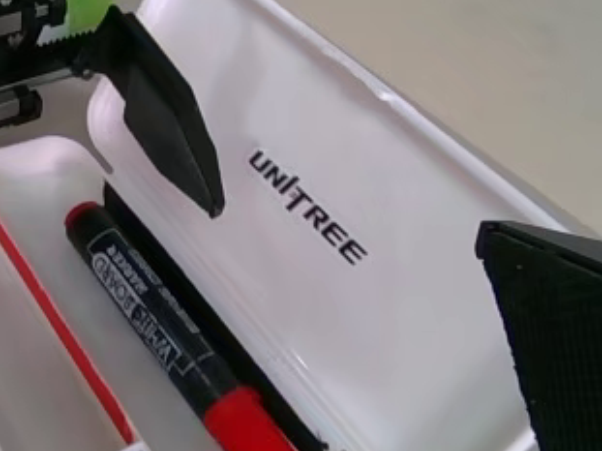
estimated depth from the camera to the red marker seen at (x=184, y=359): 9.7in.
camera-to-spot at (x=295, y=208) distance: 10.1in.
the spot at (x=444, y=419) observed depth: 9.1in.
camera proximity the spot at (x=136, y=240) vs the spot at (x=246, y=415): The spot at (x=246, y=415).
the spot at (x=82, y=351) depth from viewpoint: 9.7in.
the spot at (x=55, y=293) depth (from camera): 10.5in.
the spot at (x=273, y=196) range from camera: 10.2in.
